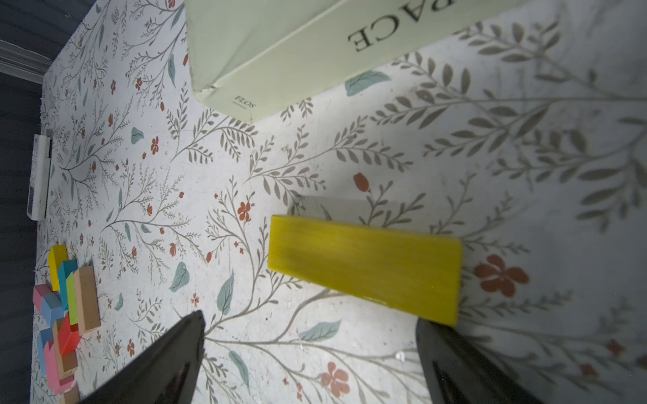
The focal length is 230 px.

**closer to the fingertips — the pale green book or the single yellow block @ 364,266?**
the single yellow block

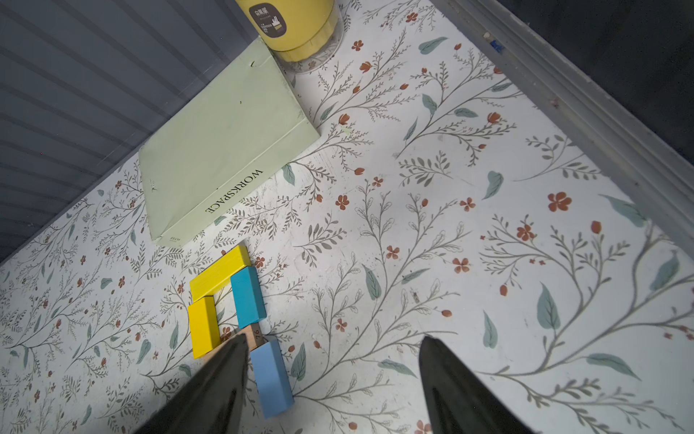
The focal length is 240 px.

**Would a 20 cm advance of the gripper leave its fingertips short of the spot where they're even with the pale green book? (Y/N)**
Y

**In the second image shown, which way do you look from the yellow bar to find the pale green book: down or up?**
up

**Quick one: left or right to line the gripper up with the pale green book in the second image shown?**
left

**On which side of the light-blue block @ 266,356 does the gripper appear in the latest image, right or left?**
right

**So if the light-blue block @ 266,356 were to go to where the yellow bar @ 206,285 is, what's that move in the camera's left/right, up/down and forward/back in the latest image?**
9.5 cm left, 5.5 cm up and 5.7 cm forward

